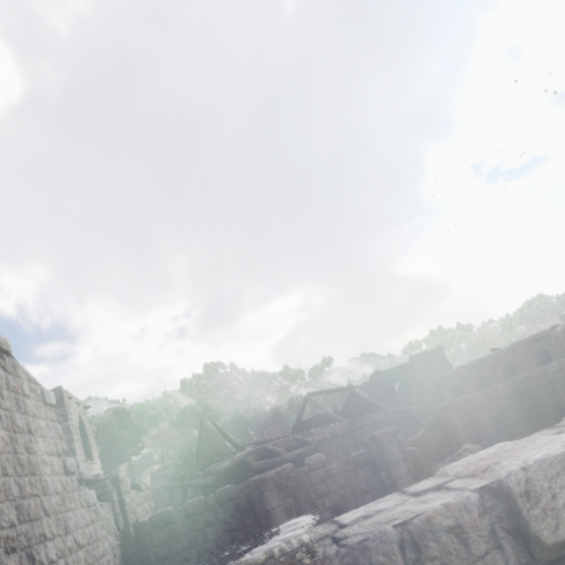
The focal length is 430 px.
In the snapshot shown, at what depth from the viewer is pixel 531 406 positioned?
21443 millimetres

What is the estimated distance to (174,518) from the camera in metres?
14.0

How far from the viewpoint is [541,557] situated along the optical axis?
1761 mm

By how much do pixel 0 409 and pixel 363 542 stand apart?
9699mm

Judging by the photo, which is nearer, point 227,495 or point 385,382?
point 227,495

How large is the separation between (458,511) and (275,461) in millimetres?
25818

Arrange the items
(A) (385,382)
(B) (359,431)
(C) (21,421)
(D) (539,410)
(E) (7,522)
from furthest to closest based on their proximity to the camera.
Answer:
(A) (385,382)
(B) (359,431)
(D) (539,410)
(C) (21,421)
(E) (7,522)

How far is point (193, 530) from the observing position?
13.9 meters

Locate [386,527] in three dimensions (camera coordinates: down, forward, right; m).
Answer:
(1.13, 1.83, 0.48)

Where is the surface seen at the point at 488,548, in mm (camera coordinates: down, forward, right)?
(1227, 1814, 948)

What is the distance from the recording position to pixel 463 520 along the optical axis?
1855 millimetres

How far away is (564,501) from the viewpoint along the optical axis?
183 centimetres

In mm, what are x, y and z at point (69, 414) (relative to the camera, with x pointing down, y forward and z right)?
(8101, 25560, -12617)

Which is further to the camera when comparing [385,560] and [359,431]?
[359,431]

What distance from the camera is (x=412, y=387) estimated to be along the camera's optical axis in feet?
153

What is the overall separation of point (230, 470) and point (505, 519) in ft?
92.1

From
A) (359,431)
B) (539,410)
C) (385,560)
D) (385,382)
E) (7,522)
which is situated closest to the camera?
(385,560)

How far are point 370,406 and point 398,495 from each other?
117 ft

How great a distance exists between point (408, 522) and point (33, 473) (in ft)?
33.5

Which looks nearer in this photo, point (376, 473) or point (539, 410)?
point (376, 473)

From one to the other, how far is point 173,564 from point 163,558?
36 centimetres

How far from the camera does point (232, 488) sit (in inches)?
569

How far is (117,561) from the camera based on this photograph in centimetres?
1235
